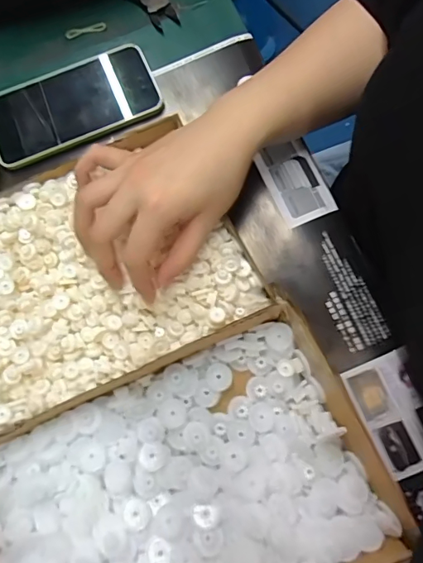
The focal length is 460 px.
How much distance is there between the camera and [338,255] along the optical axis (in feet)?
1.288

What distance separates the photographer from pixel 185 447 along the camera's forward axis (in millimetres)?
363

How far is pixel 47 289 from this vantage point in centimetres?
35.5

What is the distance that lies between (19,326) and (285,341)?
0.663ft

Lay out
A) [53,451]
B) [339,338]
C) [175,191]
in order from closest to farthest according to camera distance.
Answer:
[175,191] < [53,451] < [339,338]

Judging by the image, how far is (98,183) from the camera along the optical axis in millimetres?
320

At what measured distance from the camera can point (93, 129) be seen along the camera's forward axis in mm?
405

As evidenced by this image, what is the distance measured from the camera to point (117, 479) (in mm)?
352

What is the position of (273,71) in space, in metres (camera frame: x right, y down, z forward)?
(0.049, -0.166, 0.345)

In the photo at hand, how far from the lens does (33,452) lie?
0.343m

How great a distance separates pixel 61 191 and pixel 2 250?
6.4 cm

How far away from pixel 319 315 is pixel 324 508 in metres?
0.136

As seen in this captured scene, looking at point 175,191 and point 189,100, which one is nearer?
point 175,191

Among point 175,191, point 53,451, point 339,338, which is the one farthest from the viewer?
point 339,338

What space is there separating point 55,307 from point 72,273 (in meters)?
0.029

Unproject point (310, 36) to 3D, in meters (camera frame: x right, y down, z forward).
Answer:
(0.082, -0.202, 0.357)

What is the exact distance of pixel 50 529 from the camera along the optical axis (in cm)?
33.6

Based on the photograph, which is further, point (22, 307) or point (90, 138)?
point (90, 138)

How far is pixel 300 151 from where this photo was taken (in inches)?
16.05

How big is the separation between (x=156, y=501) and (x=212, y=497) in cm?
4.0

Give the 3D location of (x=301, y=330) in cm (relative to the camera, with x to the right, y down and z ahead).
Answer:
(6.6, 3.3, 34.8)

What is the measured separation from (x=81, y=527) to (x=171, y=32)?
1.387 feet
